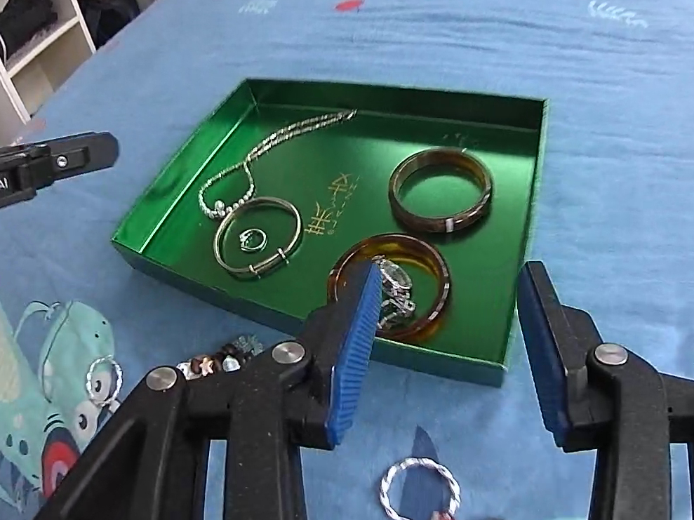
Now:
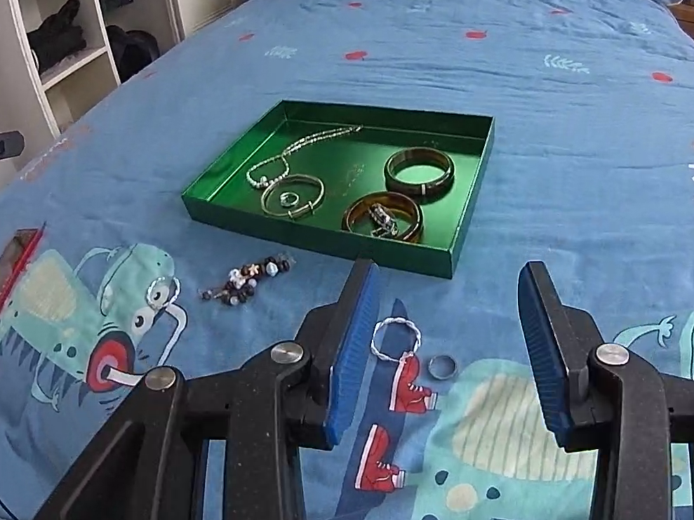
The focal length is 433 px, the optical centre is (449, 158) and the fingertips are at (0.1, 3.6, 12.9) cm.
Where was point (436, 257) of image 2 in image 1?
[477, 370]
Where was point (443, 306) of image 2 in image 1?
[490, 438]
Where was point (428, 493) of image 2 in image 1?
out of view
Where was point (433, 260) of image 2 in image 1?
[475, 372]
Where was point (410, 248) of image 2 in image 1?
[439, 358]
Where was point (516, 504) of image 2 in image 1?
out of view
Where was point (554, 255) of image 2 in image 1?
[653, 335]
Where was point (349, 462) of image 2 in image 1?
out of view
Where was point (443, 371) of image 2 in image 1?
out of view
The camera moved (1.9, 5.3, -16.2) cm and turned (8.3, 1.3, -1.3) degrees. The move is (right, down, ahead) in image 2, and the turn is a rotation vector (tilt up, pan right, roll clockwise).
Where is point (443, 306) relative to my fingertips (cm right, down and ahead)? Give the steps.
Match in image 1: (490, 438)
Lens distortion: too large to triangulate
Depth ≈ 32.8 cm
Right of the camera ≈ -0.5 cm
Down from the camera ≈ 11.6 cm
From the fingertips = (right, down, depth) − fingertips = (-0.5, 11.6, 32.8) − (0.1, 3.6, 12.9) = (-0.6, 8.0, 19.9) cm
Between the fingers? no
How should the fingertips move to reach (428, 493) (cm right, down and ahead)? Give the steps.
Match in image 1: out of view, so can't triangulate
Depth ≈ 20.3 cm
Right of the camera ≈ -1.3 cm
Down from the camera ≈ 20.2 cm
From the fingertips = (right, down, depth) − fingertips = (-1.3, 20.2, 20.3) − (0.1, 3.6, 12.9) = (-1.4, 16.6, 7.4) cm
Between the fingers? no
